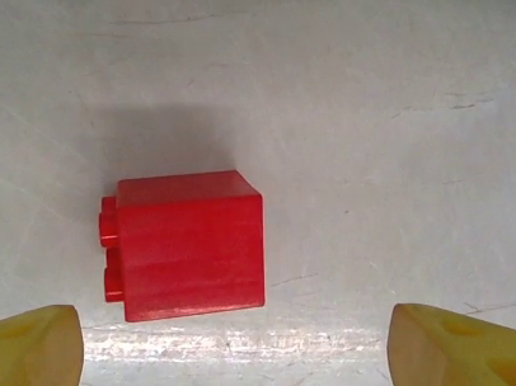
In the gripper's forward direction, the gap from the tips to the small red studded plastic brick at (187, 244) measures 3.7 cm.
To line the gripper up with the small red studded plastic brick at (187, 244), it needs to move 1.2 cm left.
